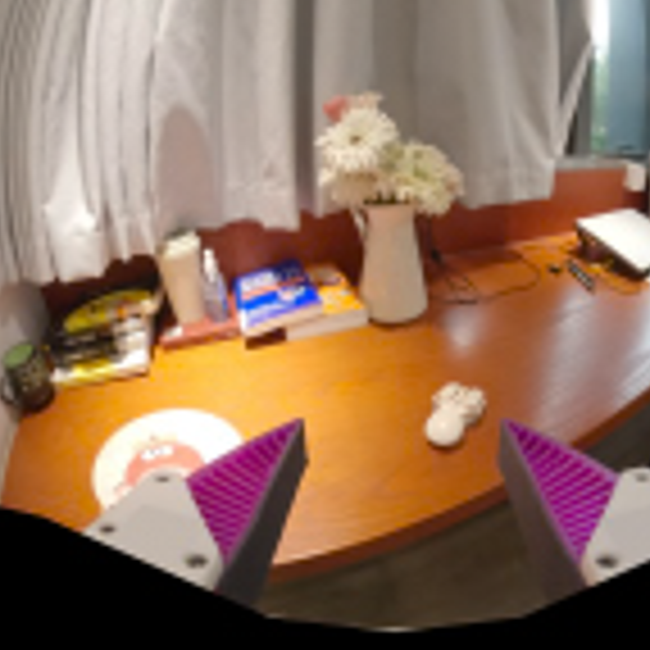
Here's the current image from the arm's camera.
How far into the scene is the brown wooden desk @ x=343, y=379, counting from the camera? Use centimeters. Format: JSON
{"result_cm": 60}
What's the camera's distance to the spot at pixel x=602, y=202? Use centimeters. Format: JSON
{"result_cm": 100}
